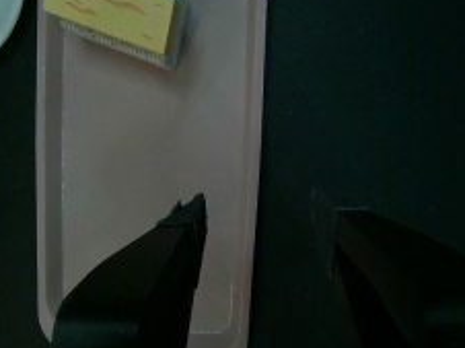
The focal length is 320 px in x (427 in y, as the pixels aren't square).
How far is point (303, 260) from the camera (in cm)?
24.2
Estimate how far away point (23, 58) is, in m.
0.244
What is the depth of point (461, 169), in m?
0.227
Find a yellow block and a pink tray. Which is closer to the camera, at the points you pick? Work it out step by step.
Yellow block: pixel (116, 7), depth ≈ 19.5 cm
Pink tray: pixel (157, 153), depth ≈ 23.5 cm
Comparison: 19.5 < 23.5
Closer: yellow block
